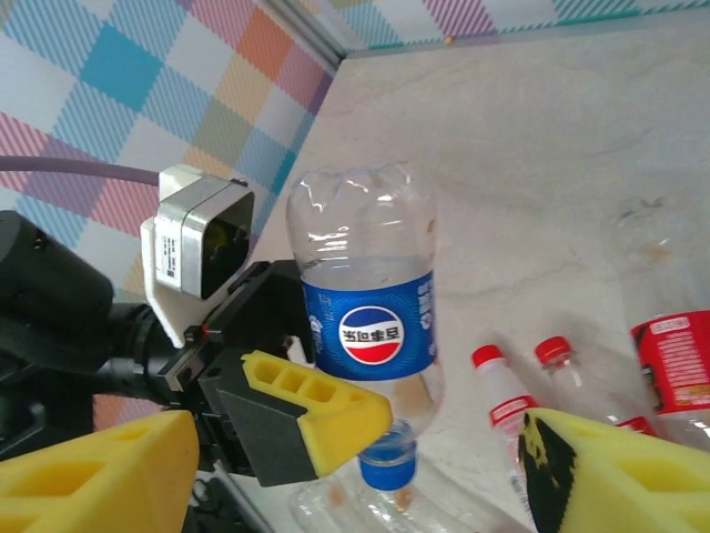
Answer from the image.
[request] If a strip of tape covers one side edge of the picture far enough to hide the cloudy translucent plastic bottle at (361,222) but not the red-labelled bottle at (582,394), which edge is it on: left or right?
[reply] Left.
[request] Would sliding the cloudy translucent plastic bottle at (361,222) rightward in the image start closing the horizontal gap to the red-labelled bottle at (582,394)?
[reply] Yes.
